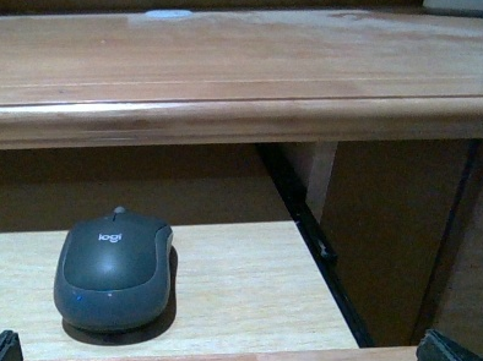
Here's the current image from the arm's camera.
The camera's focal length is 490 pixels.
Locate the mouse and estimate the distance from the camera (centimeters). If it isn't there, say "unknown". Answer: [115, 273], 22.6 cm
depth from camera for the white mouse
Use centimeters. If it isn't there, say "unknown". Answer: unknown
